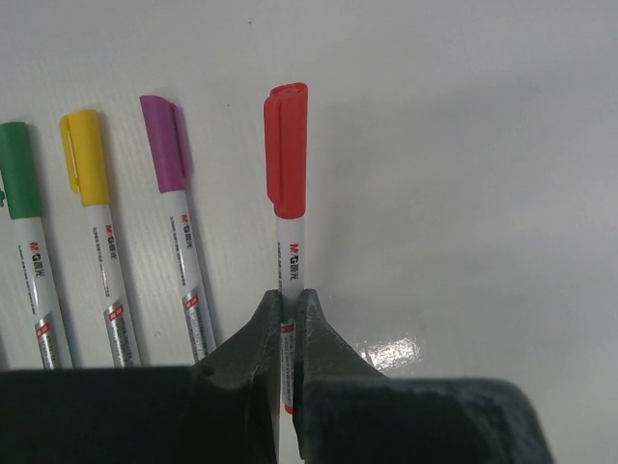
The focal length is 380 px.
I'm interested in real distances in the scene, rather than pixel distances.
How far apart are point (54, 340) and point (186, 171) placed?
9.6cm

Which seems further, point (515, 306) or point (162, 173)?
point (515, 306)

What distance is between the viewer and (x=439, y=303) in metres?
0.18

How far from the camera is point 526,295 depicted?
0.18 meters

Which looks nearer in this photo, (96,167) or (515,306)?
(96,167)

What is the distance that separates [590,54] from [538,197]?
7.0 cm

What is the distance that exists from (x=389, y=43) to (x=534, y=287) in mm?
134

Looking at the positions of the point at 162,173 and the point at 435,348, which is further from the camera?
the point at 435,348

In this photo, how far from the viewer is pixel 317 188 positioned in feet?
0.57

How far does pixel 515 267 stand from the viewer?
0.18m

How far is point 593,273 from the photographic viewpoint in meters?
0.18

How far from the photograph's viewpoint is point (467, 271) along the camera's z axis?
0.18 m

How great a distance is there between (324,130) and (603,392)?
189 mm

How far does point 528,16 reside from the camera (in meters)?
0.17

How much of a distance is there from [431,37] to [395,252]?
0.10 metres

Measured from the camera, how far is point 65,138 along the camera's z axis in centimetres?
15.7

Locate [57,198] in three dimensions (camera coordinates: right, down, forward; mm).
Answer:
(-116, -17, 167)

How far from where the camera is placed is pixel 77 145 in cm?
15.7

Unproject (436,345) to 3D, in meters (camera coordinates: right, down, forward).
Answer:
(0.059, 0.053, 0.180)

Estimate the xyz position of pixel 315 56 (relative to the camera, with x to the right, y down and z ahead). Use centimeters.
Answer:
(0.1, -8.1, 16.9)
